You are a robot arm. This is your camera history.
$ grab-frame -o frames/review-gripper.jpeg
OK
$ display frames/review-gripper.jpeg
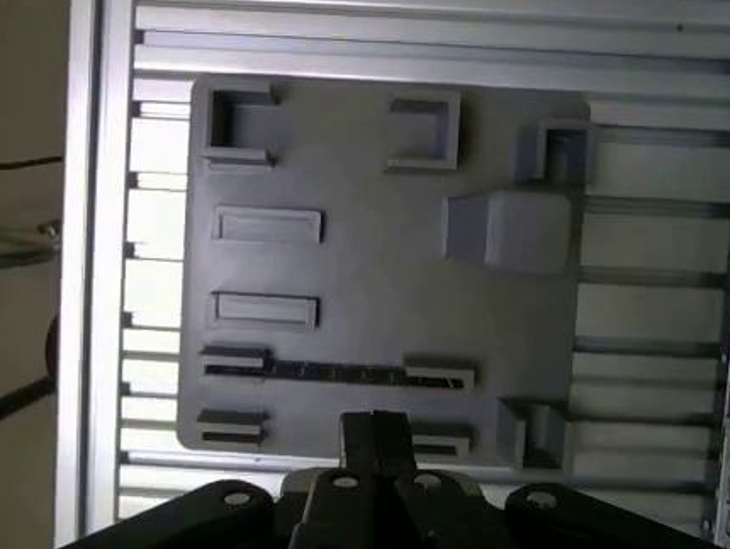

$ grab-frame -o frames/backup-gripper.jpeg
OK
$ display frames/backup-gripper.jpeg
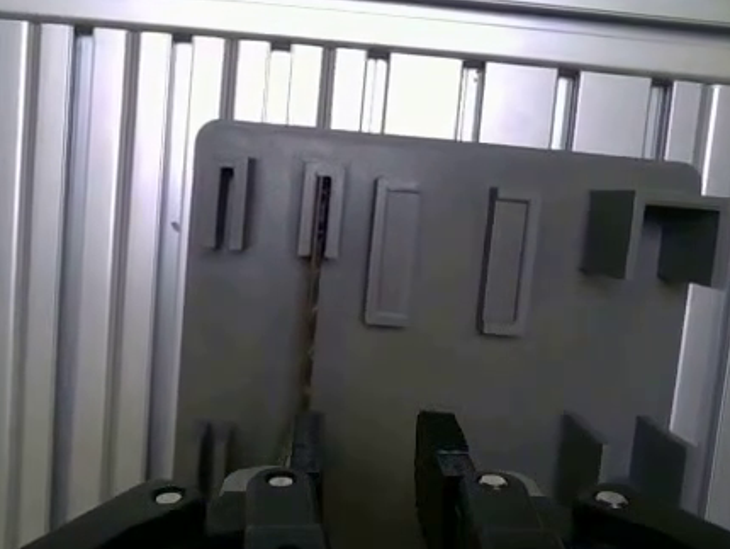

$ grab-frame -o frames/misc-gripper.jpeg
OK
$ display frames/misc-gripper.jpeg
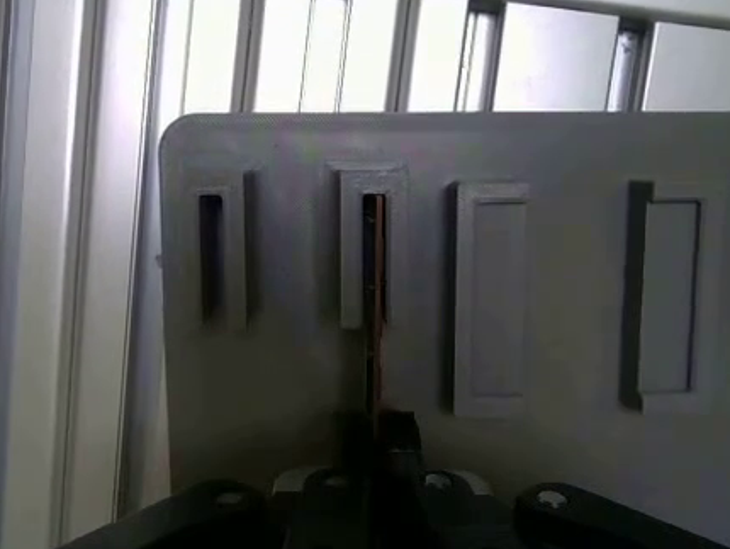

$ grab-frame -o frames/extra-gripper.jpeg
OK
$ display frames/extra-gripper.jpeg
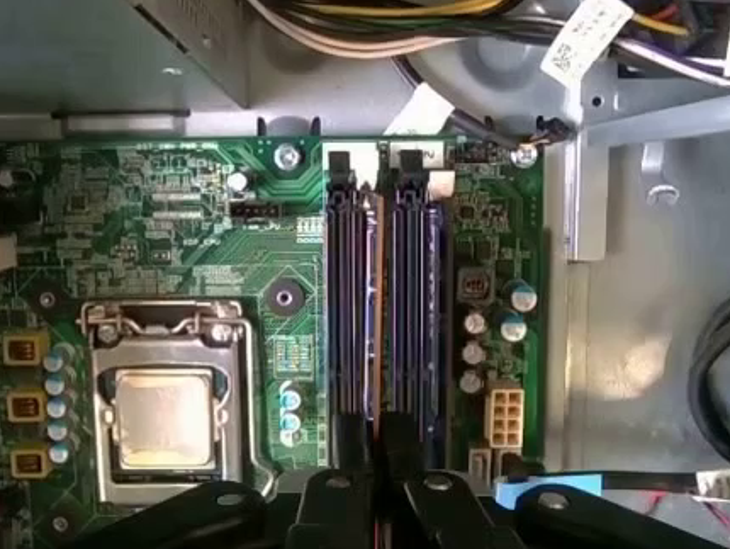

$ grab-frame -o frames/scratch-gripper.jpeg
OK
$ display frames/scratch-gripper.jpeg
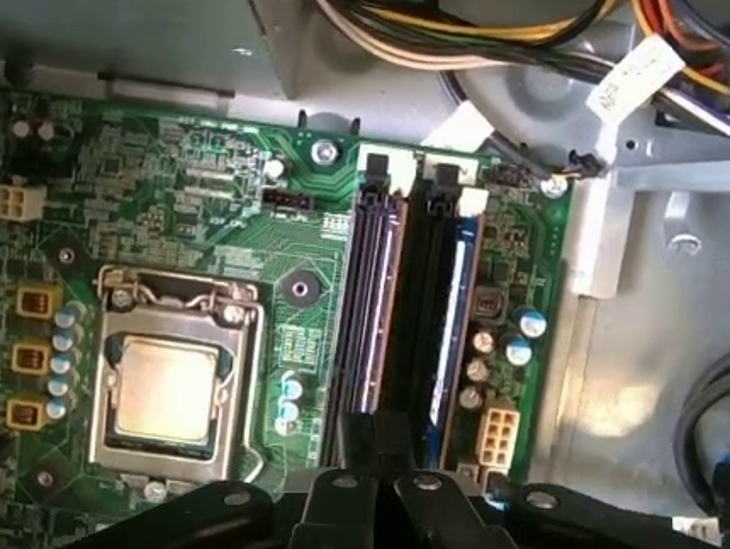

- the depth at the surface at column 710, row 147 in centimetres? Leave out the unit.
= 21.9
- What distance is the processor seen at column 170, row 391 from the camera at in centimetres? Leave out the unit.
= 20.9
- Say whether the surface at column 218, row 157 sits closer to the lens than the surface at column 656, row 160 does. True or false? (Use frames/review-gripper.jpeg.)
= true
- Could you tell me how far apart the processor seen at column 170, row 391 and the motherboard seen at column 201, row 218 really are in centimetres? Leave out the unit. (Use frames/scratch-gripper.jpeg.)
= 5.5
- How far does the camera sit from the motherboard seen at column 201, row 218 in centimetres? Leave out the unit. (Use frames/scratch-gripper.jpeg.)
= 20.8
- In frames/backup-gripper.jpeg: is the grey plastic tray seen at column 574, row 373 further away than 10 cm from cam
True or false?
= true
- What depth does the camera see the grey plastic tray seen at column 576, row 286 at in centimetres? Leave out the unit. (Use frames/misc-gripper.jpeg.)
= 17.5
